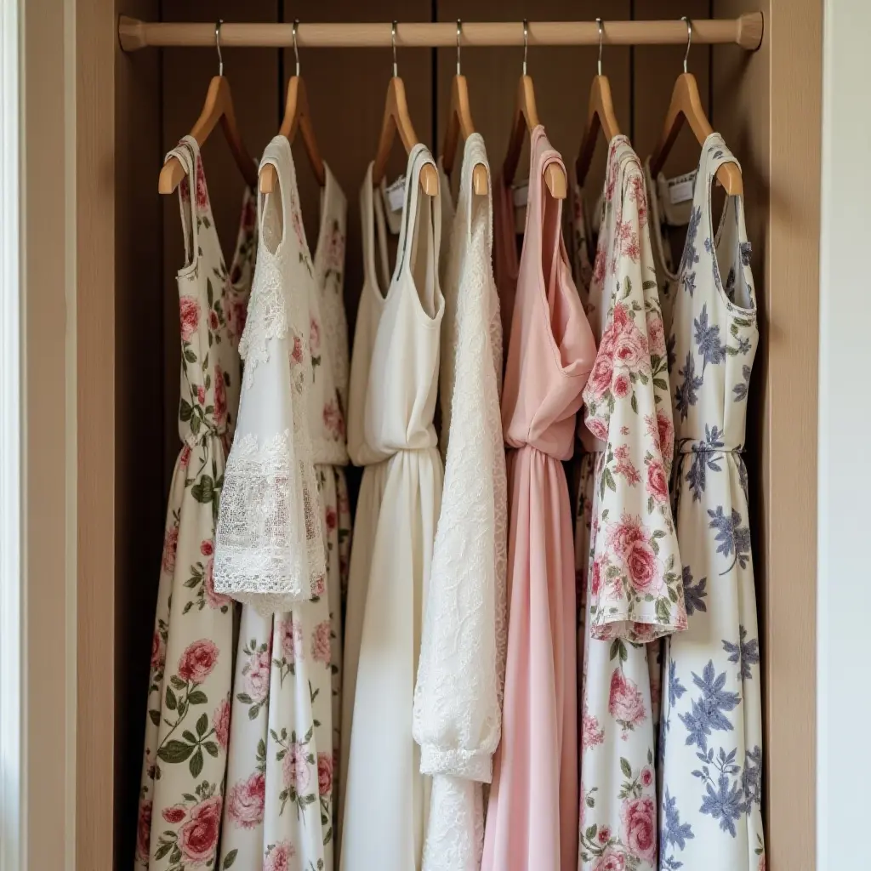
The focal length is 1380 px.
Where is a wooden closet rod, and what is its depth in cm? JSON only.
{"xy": [445, 34], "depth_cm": 183.9}
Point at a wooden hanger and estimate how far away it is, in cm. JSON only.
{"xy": [696, 122], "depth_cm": 184.5}
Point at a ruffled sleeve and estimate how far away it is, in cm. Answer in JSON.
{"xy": [632, 440], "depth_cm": 176.1}
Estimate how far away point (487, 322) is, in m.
1.81
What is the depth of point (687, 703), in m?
1.79
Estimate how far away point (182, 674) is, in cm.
181.4
